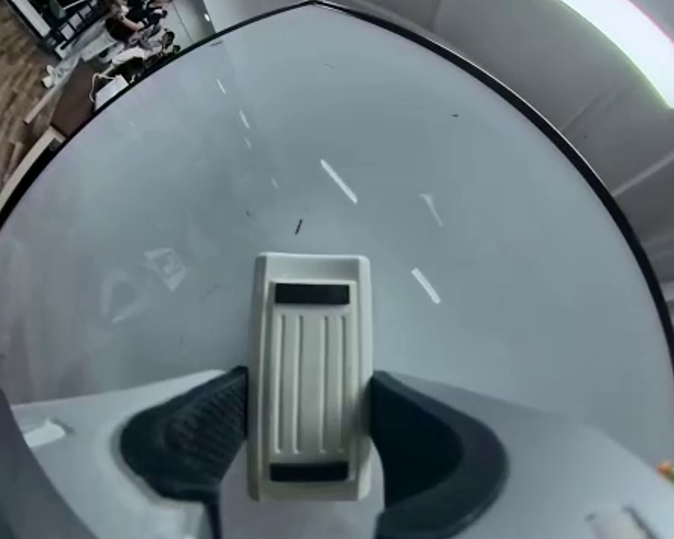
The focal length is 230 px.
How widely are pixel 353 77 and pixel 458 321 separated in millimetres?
234

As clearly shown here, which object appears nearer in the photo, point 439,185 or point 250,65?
point 439,185

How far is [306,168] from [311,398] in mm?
145

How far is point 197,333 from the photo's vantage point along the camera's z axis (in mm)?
127

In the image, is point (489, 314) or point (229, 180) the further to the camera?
point (229, 180)

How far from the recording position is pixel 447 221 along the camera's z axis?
0.476ft

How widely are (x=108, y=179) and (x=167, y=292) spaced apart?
172 millimetres

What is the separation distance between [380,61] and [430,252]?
0.223 meters

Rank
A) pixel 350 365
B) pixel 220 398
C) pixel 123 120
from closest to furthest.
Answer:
1. pixel 220 398
2. pixel 350 365
3. pixel 123 120

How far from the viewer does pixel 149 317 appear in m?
0.129

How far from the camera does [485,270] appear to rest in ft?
0.448

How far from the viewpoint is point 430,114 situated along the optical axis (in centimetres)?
17.1

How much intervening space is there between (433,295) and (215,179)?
0.581ft

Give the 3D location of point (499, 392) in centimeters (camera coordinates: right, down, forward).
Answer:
(9.9, 7.5, 11.7)

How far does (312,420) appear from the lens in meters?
0.084

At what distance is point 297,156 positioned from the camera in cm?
16.0

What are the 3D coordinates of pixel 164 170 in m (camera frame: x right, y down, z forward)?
(-0.155, -0.090, 0.162)

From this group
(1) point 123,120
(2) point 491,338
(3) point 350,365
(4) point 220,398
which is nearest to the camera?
(4) point 220,398

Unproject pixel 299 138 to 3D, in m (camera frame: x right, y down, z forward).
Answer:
(-0.029, -0.105, 0.165)

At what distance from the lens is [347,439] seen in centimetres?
8.3

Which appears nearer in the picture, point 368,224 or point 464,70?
point 368,224

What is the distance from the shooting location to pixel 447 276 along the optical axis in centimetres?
13.6
